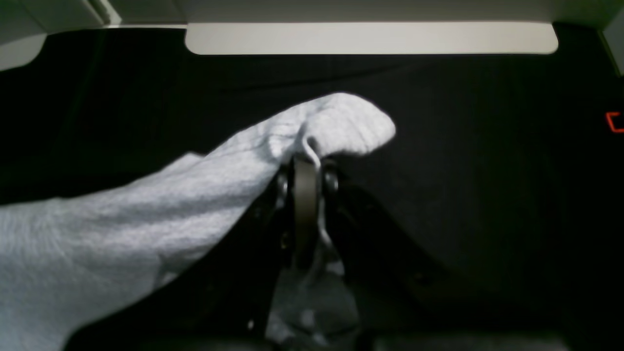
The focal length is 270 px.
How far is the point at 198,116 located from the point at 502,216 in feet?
1.337

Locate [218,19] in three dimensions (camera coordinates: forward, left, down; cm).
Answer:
(40.1, 14.3, -23.6)

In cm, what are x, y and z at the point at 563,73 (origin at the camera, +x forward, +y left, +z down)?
(40.2, -38.2, -15.7)

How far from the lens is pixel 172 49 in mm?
390

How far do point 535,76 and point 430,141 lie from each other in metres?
0.211

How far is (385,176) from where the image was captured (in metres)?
0.338

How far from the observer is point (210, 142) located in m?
0.343

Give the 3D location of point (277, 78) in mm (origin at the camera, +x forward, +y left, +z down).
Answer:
(379, 50, -138)

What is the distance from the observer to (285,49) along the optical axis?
0.396 m

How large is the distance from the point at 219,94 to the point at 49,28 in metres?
0.276

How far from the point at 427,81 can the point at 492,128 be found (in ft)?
0.361

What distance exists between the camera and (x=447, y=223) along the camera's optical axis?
1.057 ft

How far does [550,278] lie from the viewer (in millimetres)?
305

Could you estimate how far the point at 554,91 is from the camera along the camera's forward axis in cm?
39.1

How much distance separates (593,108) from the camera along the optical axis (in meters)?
0.382

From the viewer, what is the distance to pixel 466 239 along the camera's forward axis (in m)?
0.316

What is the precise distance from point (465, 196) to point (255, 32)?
37.6 cm

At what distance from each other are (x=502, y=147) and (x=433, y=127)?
9.5cm
